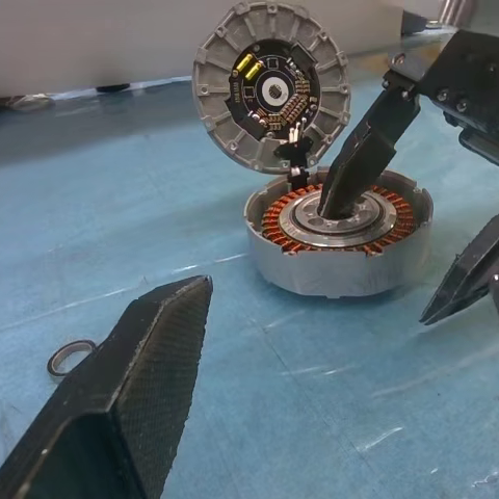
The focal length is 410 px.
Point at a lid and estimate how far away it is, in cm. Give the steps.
Location: (270, 73)
Opposite edges: (210, 36), (334, 137)
Apparent span = sqrt((334 - 210)**2 + (137 - 36)**2) = 160 px
Real span ~ 8.6 cm
Distance = focal length * real span / apparent span = 410 * 8.6 / 160 = 22.0 cm
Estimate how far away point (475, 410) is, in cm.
14.3
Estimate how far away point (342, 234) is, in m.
0.191
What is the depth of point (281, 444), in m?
0.138
